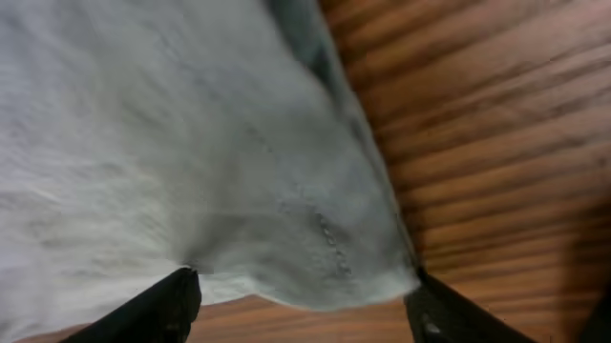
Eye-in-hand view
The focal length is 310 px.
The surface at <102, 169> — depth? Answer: It's about 74 mm away.
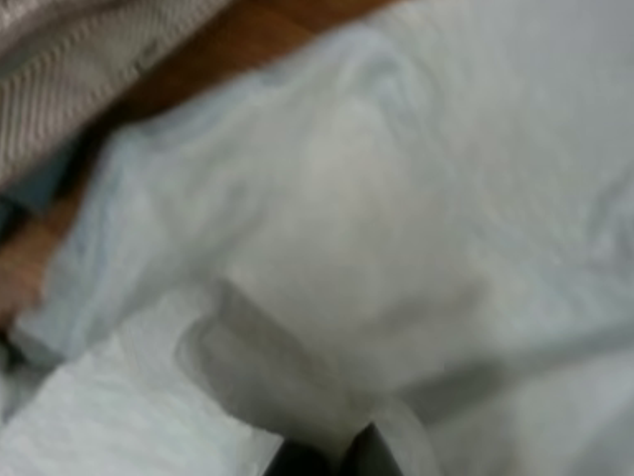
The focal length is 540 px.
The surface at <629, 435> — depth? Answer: It's about 253 mm away.
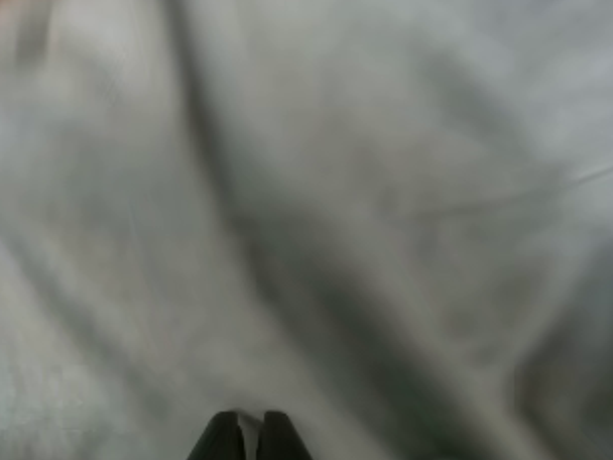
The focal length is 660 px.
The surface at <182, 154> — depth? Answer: It's about 110 mm away.
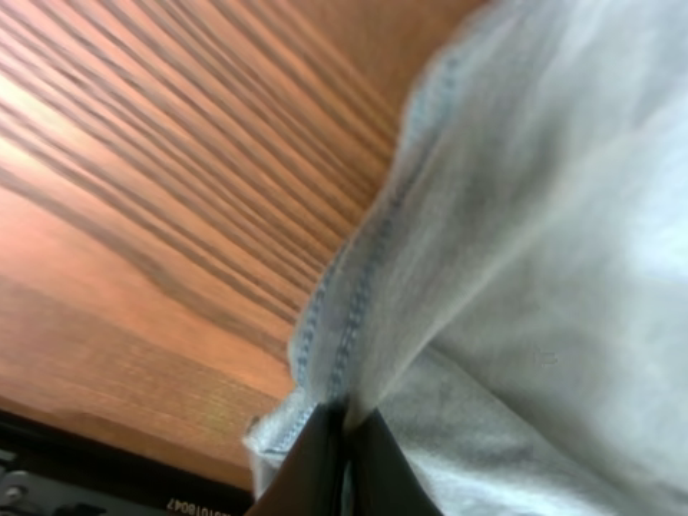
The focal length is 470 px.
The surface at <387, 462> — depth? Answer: It's about 67 mm away.
